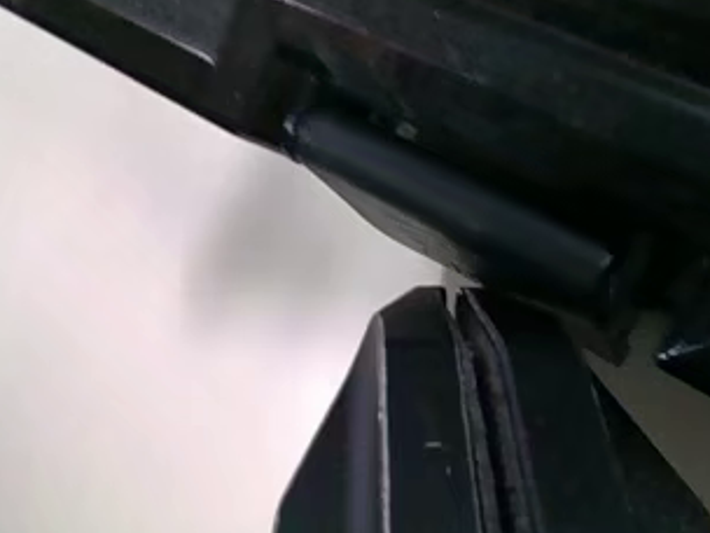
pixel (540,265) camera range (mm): 71
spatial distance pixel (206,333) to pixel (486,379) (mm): 61
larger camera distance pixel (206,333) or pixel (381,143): pixel (206,333)
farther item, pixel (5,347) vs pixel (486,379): pixel (5,347)
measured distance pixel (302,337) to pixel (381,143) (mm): 47
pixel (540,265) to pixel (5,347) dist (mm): 101
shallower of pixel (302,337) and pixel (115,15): pixel (115,15)
